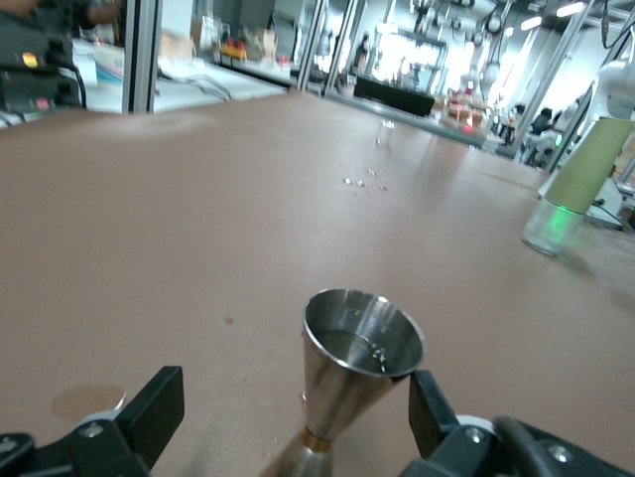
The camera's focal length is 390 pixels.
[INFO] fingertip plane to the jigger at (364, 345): 11 millimeters
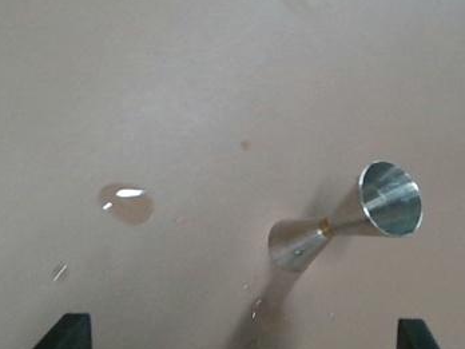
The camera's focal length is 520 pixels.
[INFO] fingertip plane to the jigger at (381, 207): 169 millimeters
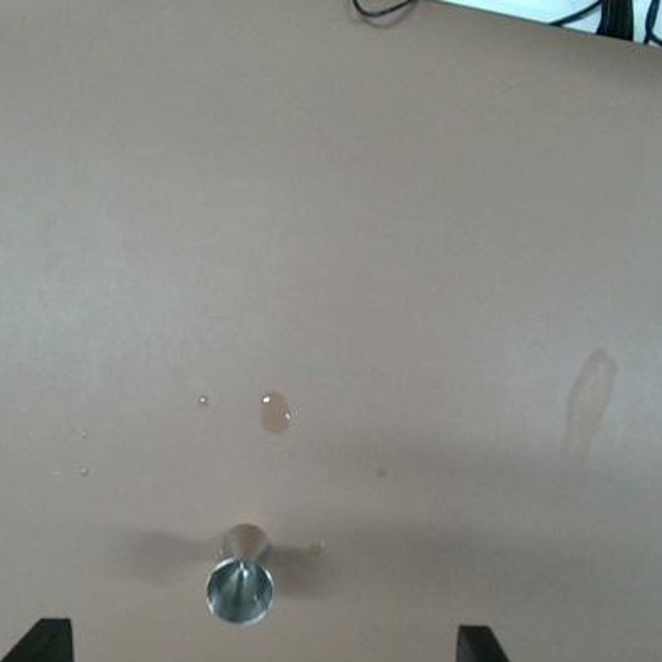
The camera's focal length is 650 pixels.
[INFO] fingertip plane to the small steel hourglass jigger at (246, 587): 303 millimeters
